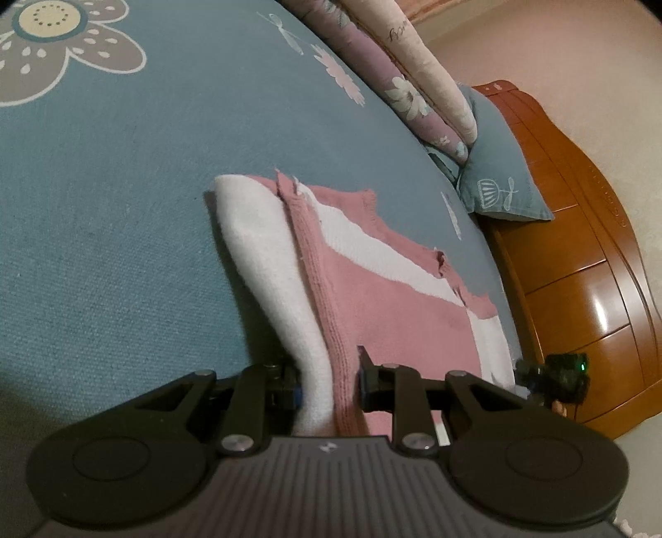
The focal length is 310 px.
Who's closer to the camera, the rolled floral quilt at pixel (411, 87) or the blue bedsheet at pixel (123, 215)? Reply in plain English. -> Comparing how far the rolled floral quilt at pixel (411, 87) and the blue bedsheet at pixel (123, 215) are from the camera, the nearer is the blue bedsheet.
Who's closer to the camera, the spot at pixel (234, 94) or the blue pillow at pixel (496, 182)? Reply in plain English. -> Comparing how far the spot at pixel (234, 94) and the blue pillow at pixel (496, 182) are from the camera, the nearer is the spot at pixel (234, 94).
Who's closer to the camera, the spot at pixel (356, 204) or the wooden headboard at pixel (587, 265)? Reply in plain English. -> Comparing how far the spot at pixel (356, 204) and the wooden headboard at pixel (587, 265) are from the camera, the nearer is the spot at pixel (356, 204).
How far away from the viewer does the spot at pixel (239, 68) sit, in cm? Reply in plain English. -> The z-distance from the camera to the spot at pixel (239, 68) is 21.6 cm.
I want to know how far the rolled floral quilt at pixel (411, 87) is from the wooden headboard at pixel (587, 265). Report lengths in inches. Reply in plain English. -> Between the rolled floral quilt at pixel (411, 87) and the wooden headboard at pixel (587, 265), the distance is 34.1 in.
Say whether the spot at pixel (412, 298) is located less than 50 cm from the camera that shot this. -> Yes
